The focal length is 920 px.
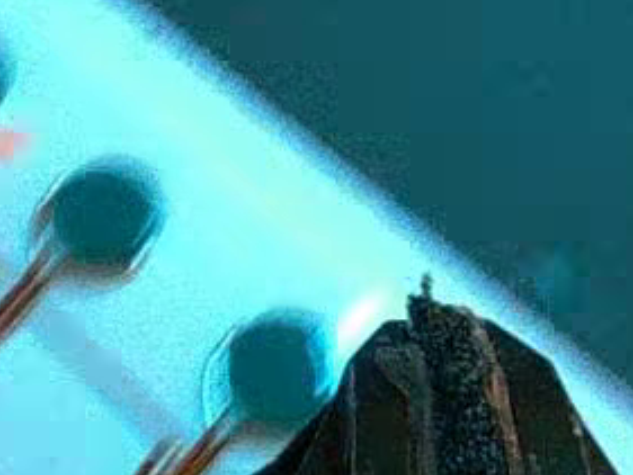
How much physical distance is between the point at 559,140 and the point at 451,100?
25mm

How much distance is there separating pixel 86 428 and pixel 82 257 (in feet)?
0.101

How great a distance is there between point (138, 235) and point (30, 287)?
0.80 inches

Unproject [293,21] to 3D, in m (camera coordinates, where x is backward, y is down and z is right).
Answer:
(-0.209, -0.050, -0.005)

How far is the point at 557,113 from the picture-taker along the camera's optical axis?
7.81 inches

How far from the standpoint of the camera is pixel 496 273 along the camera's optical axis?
0.605 feet

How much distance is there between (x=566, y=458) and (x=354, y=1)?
0.151 metres

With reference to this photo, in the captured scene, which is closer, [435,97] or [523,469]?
[523,469]

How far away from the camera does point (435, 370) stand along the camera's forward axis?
0.090m

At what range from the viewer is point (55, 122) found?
0.550 feet

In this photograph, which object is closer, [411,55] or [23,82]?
[23,82]

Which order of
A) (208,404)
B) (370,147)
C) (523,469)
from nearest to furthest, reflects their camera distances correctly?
(523,469) → (208,404) → (370,147)

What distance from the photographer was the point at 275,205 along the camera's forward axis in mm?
170

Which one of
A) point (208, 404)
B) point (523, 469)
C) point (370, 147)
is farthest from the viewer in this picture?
point (370, 147)

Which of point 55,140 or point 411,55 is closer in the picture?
point 55,140

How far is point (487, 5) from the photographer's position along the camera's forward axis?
8.26 inches

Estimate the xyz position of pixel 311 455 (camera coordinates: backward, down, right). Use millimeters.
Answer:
(-88, 21, 0)

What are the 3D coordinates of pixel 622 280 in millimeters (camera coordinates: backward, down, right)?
(-183, 9, 62)

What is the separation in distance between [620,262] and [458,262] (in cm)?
3.3

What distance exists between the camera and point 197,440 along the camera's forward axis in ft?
0.477

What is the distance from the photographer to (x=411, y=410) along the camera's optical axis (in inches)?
3.33

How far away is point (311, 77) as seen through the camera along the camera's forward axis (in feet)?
0.666
